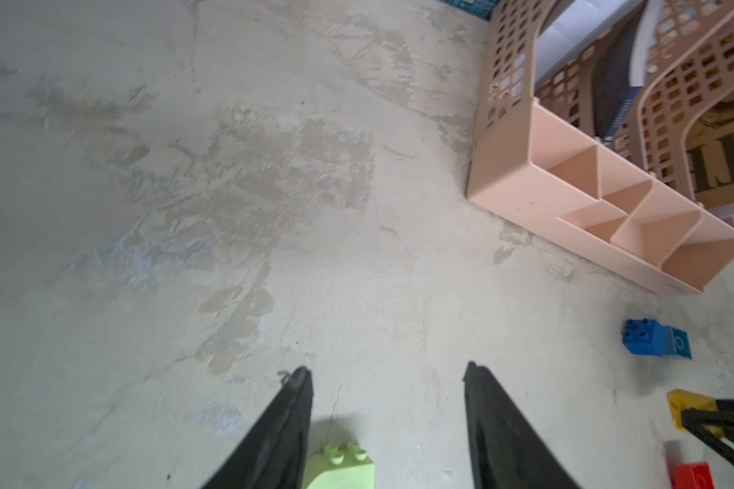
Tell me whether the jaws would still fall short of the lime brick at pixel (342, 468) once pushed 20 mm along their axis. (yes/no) yes
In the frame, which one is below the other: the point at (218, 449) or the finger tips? The point at (218, 449) appears below the finger tips in the frame.
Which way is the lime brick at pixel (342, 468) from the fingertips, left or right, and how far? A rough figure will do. 3 cm left to line up with the lime brick at pixel (342, 468).
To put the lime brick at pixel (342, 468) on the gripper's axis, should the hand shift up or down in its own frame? In the gripper's own frame, the vertical direction toward the lime brick at pixel (342, 468) is down.
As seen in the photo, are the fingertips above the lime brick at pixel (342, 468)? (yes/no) Yes.
